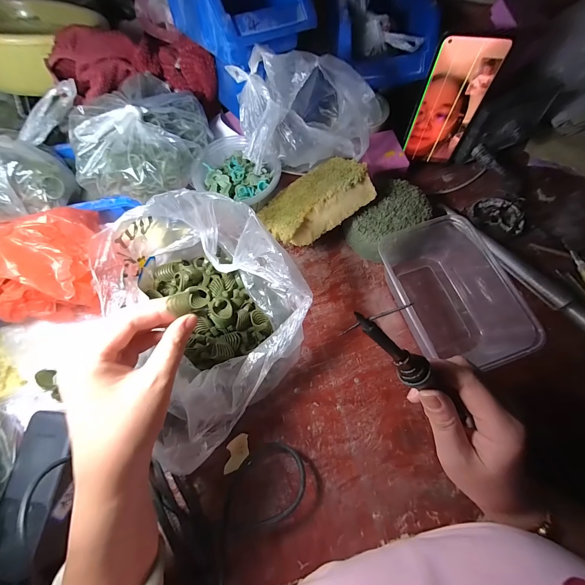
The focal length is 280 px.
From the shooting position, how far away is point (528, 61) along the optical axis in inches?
12.42

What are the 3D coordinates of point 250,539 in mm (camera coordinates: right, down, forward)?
(-42, 245, 279)

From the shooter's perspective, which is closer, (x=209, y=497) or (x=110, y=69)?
(x=209, y=497)

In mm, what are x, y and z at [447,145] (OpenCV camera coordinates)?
(220, -209, 397)

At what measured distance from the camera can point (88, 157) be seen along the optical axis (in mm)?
333

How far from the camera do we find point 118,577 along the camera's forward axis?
0.18m

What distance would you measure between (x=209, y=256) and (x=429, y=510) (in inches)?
13.59

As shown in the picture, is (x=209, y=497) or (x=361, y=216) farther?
(x=361, y=216)

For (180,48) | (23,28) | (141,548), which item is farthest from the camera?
(23,28)

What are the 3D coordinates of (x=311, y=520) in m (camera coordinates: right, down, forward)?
(0.019, 0.229, 0.282)

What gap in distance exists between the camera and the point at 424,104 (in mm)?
357

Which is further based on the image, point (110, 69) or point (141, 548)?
point (110, 69)

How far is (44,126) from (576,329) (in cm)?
67.4

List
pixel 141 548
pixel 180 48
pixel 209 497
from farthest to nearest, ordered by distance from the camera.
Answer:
pixel 180 48
pixel 209 497
pixel 141 548

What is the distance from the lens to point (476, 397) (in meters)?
0.20

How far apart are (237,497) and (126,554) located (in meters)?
0.12

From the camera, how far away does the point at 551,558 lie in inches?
7.24

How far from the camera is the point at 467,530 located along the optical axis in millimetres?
211

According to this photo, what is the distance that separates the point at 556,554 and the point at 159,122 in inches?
21.36

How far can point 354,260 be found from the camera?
38.3cm

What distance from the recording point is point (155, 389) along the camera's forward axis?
0.19m

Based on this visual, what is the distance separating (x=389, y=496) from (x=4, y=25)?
0.89 m

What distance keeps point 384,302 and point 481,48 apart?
289mm
